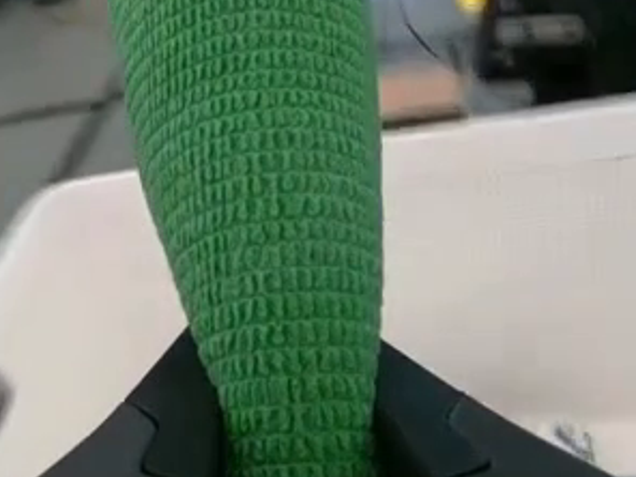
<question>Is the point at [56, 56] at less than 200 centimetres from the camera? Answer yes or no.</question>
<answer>No</answer>
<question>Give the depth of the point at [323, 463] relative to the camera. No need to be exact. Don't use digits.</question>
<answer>Eight centimetres</answer>
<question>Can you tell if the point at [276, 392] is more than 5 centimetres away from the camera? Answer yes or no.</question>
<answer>Yes</answer>
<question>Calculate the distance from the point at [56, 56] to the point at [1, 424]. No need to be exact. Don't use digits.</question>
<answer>Three hundred thirty-one centimetres</answer>
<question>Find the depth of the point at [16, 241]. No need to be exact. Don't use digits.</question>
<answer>Thirty-five centimetres</answer>
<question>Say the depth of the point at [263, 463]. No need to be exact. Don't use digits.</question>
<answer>Eight centimetres</answer>
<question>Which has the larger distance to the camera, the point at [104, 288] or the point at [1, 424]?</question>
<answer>The point at [104, 288]</answer>
